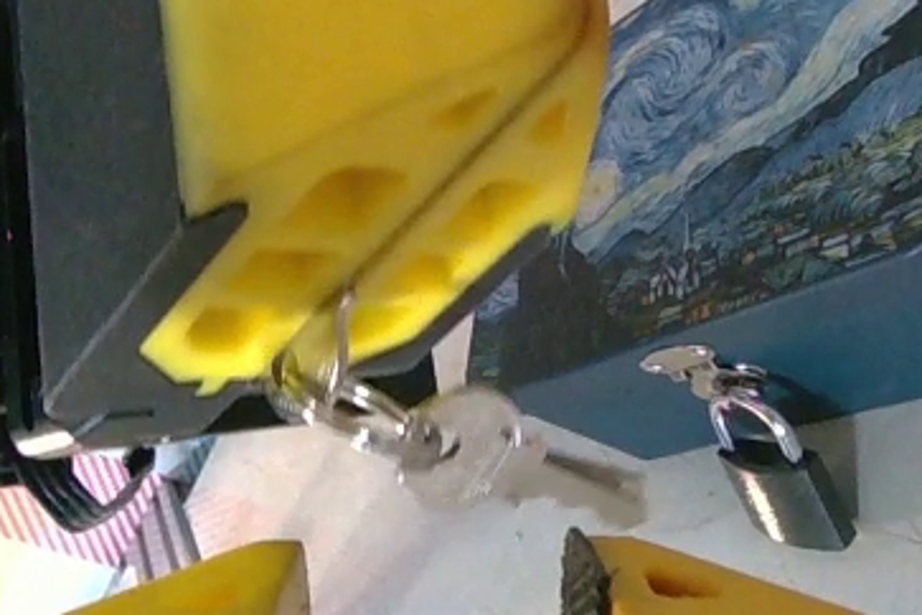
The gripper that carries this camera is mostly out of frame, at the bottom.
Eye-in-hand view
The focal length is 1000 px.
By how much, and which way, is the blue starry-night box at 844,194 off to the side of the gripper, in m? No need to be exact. right by 0.09
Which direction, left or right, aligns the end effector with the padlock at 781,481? right
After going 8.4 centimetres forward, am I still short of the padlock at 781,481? Yes.
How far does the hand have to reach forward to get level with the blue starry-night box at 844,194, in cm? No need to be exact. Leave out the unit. 14
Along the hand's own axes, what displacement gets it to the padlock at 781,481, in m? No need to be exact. right by 0.10 / down by 0.11 / forward by 0.14
